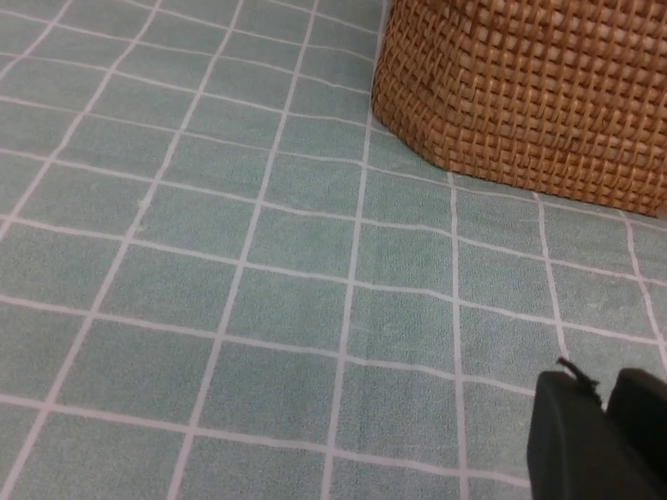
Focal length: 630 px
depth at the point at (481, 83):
29.9 cm
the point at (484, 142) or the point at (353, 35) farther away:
The point at (353, 35)
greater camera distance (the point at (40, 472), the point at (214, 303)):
The point at (214, 303)
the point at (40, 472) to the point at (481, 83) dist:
24.1 cm
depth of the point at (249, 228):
27.9 cm
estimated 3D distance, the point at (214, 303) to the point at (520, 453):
12.7 cm
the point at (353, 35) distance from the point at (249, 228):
20.3 cm
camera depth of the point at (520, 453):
22.4 cm
